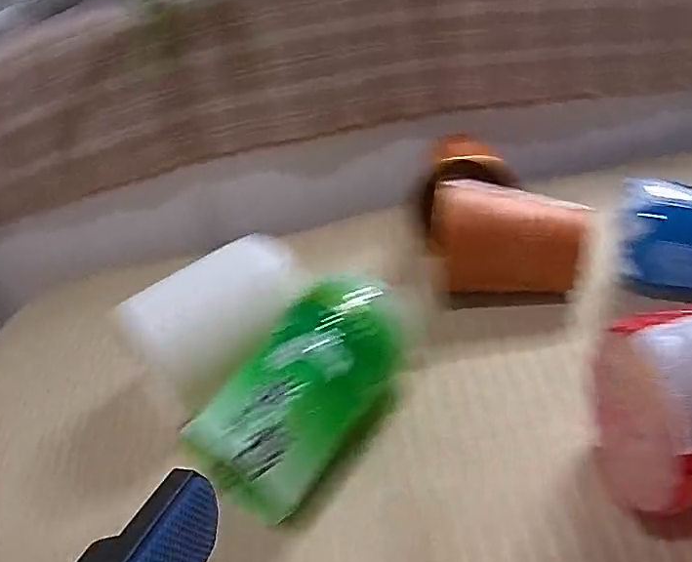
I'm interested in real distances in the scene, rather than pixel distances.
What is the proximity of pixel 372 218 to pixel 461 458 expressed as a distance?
0.236 metres

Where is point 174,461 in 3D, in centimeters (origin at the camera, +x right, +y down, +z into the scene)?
(-9.7, 9.6, 31.0)

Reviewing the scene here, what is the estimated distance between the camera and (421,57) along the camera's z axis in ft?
1.398

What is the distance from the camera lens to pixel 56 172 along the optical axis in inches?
17.33

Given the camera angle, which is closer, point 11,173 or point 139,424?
point 139,424

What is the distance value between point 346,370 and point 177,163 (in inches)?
10.25

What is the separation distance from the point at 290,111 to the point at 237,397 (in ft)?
0.837

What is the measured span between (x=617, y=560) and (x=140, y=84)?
1.391 ft

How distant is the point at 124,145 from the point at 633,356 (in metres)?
0.389

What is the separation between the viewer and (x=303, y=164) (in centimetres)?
47.1

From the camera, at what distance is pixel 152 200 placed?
0.472 meters

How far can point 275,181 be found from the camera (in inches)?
18.82

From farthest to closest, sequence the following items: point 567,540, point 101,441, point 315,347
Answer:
point 101,441
point 315,347
point 567,540

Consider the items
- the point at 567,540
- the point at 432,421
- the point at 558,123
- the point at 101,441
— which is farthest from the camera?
the point at 558,123

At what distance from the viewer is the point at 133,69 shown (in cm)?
40.5

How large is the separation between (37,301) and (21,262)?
0.041m

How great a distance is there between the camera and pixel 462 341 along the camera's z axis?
34.2 centimetres

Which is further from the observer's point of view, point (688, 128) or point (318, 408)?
point (688, 128)

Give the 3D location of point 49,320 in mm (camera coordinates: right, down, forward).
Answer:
(-244, 28, 447)

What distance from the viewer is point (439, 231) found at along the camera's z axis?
340mm

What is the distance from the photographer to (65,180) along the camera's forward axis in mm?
446

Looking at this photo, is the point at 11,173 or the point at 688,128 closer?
the point at 11,173

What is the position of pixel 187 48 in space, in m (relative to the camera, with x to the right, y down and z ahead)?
(-0.119, -0.166, 0.403)
